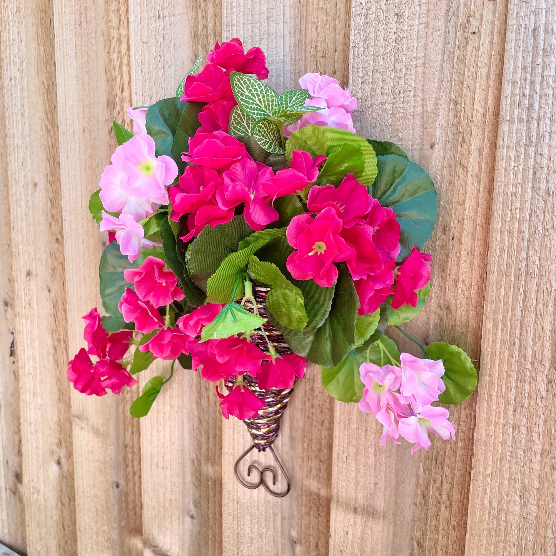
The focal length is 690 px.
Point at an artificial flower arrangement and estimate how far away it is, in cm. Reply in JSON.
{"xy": [267, 256], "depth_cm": 57.5}
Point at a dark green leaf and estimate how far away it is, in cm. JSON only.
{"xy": [406, 199], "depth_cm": 61.2}
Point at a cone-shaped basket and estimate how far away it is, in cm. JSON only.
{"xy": [272, 401], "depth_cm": 71.1}
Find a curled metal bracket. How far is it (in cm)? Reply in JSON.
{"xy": [262, 473], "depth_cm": 79.1}
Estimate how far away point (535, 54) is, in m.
0.582
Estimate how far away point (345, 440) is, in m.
0.719
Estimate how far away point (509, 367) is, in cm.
62.0
